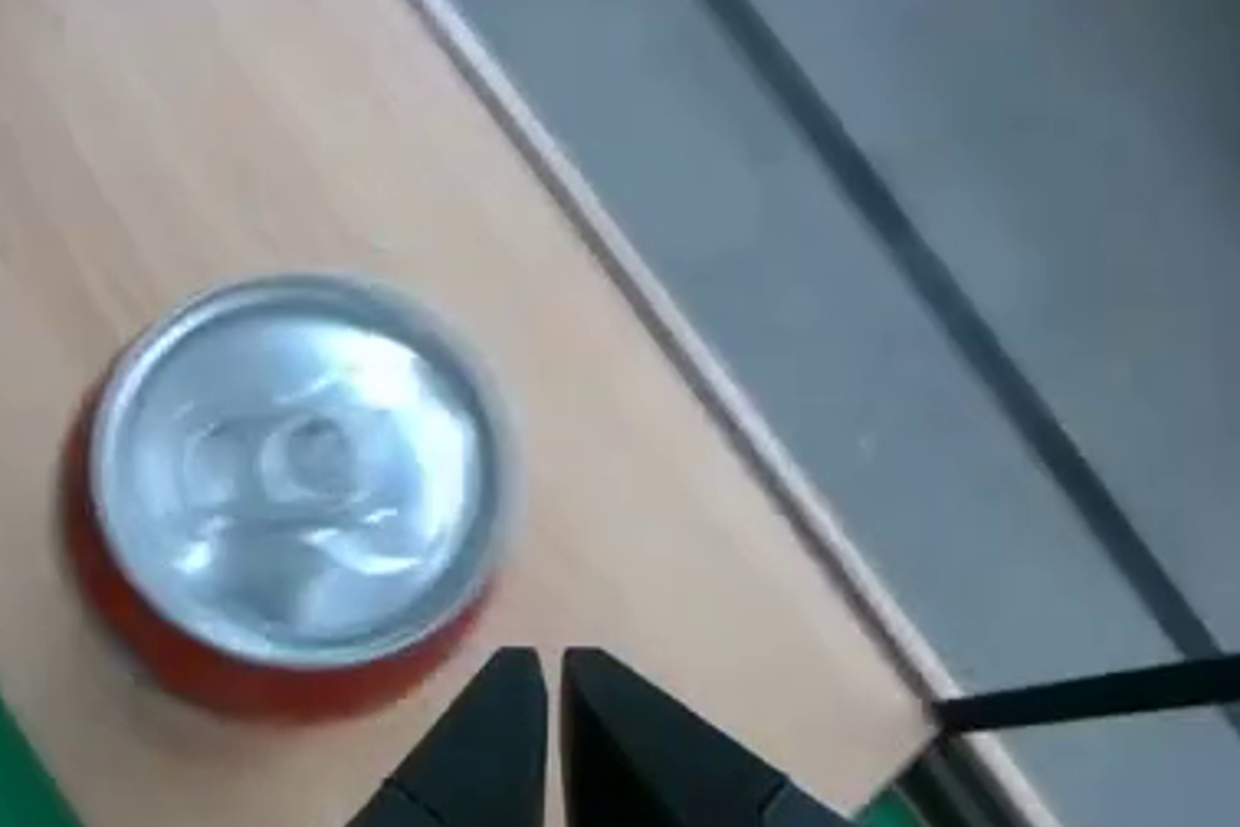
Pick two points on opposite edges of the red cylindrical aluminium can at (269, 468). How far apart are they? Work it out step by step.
True size ≈ 5.6 cm
Edges: (152, 331), (435, 664)
Size in the image = √((435 - 152)² + (664 - 331)²) = 437 px
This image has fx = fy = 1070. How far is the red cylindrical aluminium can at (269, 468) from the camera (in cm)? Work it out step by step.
Distance from the camera = focal length × true size / size in the image = 1070 × 5.6 / 437 = 13.7 cm
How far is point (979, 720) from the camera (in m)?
0.288
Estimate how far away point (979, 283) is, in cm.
156.7
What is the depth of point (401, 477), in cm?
14.1
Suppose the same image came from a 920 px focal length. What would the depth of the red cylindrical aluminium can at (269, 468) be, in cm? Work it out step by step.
Distance from the camera = focal length × true size / size in the image = 920 × 5.6 / 437 = 11.8 cm
